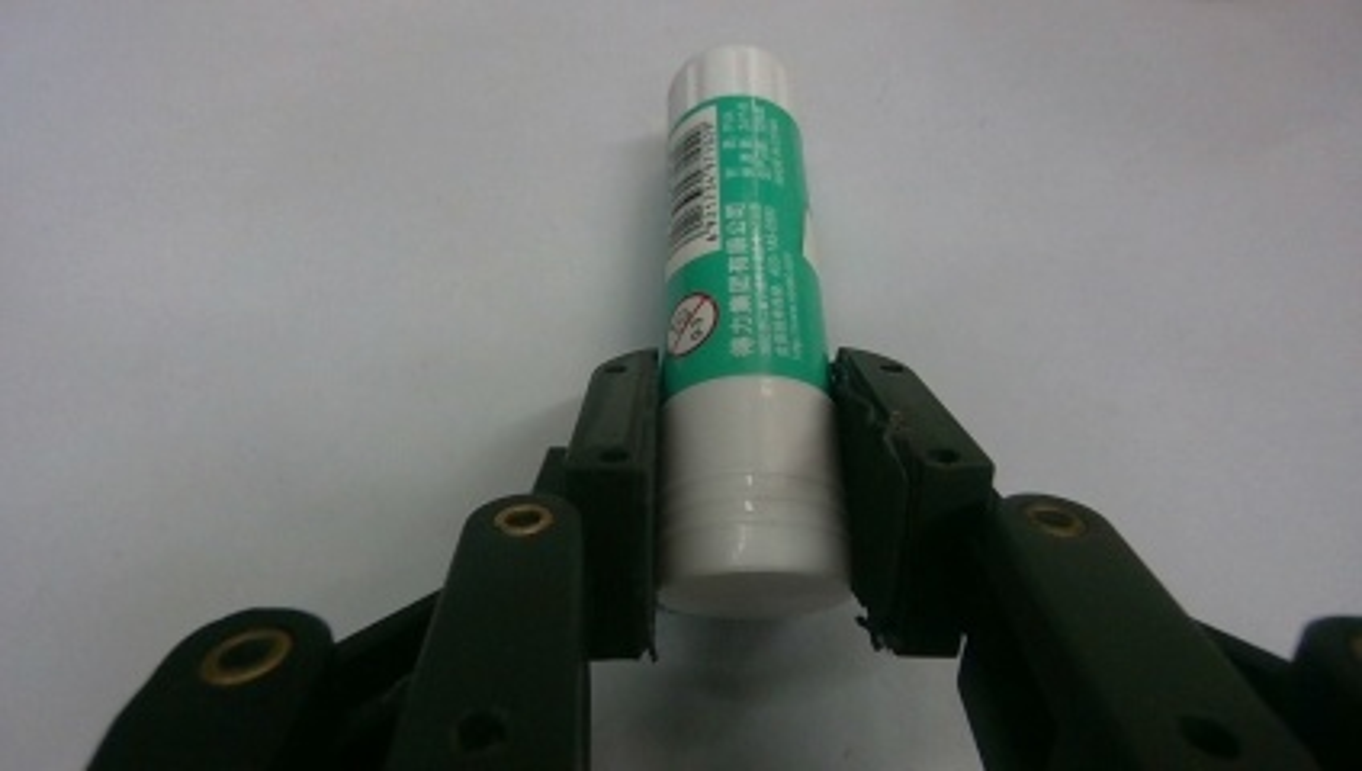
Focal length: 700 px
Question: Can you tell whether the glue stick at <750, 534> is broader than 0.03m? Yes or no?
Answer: no

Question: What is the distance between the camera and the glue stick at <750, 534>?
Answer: 74mm

